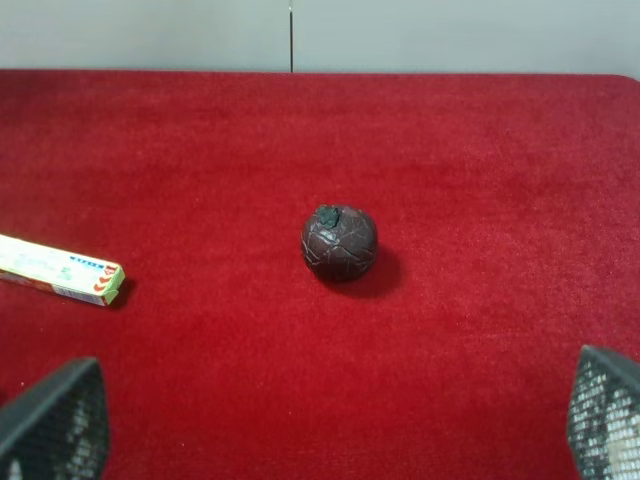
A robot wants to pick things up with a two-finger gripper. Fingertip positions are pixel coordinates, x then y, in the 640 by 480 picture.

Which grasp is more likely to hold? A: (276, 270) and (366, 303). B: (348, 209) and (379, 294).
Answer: B

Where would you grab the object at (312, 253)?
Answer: [[286, 247], [389, 256]]

